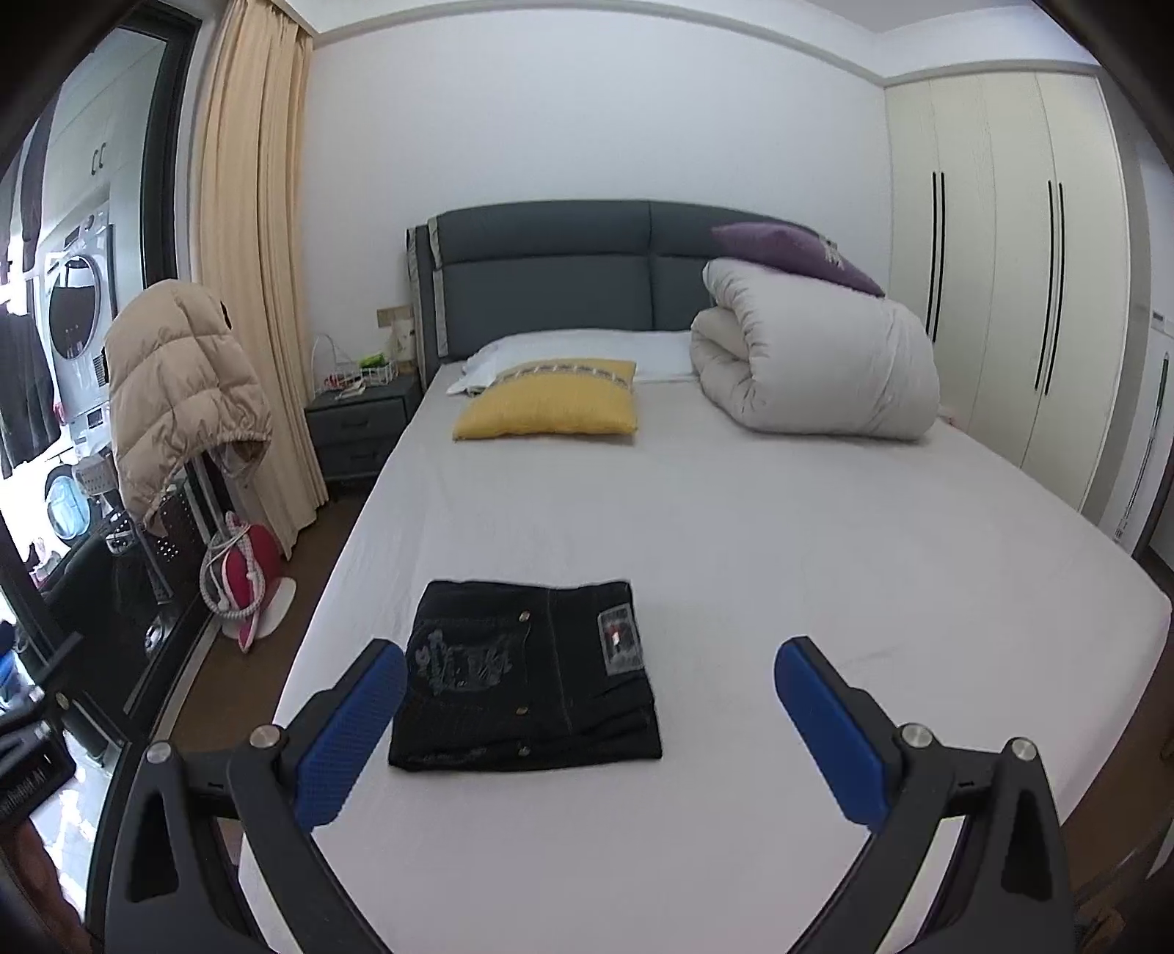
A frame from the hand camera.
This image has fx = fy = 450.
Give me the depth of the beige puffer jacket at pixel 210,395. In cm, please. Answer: 87.5
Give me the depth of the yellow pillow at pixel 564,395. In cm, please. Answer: 102.8
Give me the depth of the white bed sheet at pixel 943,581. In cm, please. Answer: 55.0
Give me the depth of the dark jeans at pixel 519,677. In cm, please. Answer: 46.0
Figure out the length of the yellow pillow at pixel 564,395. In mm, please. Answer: 396
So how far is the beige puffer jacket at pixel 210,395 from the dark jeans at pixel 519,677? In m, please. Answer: 1.157
